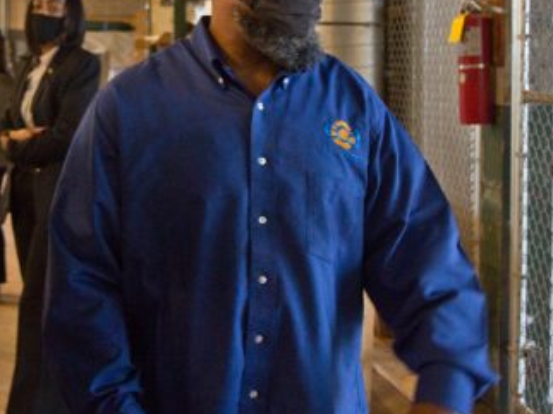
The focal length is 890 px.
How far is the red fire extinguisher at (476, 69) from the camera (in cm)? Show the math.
Endpoints: (474, 12), (476, 125)
True size ≈ 39.0 cm
Size in pixels = √((476 - 474)² + (125 - 12)²) = 113 px
Distance from the camera = focal length × true size / size in pixels = 890 × 39.0 / 113 = 307.2 cm
